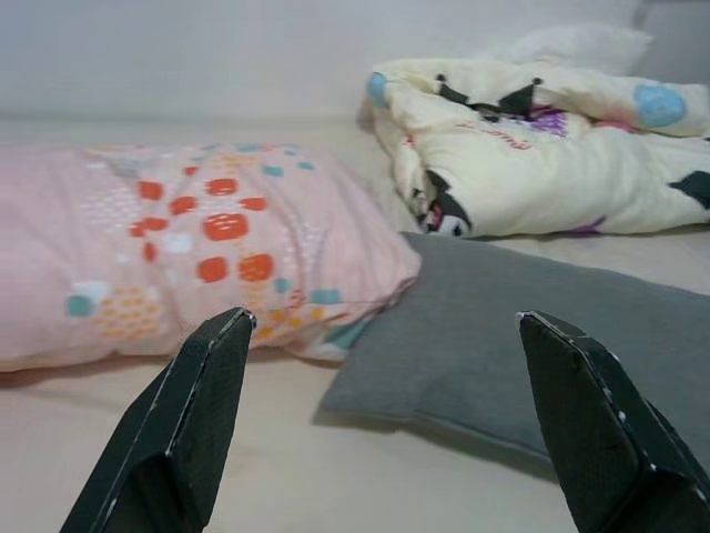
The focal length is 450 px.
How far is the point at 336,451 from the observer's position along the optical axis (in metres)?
0.438

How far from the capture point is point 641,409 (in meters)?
0.072

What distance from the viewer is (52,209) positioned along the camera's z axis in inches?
17.52

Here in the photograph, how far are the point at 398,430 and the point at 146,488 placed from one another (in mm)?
424

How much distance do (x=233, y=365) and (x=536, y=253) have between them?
2.251 feet

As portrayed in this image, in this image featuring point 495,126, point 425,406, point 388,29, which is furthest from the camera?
point 388,29

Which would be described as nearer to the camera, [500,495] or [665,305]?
[500,495]

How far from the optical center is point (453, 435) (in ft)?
1.502

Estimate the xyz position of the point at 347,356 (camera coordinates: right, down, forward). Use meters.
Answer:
(-0.006, 0.094, 0.480)

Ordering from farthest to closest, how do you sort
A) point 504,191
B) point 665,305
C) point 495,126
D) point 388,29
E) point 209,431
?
point 388,29
point 495,126
point 504,191
point 665,305
point 209,431

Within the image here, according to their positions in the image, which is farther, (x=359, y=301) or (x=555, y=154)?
(x=555, y=154)

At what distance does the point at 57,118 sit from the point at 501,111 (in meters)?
0.846

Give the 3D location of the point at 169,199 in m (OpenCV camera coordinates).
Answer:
(-0.193, -0.072, 0.477)

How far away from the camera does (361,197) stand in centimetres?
56.6

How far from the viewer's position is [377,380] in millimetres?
418

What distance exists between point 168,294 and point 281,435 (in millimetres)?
176

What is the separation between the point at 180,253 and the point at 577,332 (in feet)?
1.364

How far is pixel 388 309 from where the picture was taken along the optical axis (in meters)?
0.474

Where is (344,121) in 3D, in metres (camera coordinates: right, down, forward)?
(-0.018, -0.312, 0.964)

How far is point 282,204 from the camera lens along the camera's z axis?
49.4 cm

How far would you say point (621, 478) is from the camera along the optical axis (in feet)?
0.225

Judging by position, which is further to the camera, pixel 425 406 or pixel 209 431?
pixel 425 406

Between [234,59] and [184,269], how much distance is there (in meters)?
0.559
